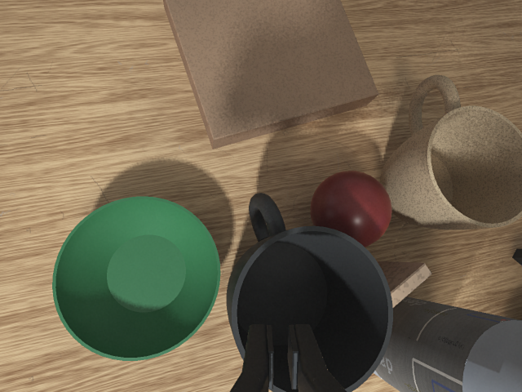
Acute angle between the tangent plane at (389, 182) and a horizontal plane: 81 deg
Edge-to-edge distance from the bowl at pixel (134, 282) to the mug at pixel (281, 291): 0.5 centimetres
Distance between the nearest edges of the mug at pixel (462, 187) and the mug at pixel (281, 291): 6.5 centimetres
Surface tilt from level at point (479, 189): 83 deg
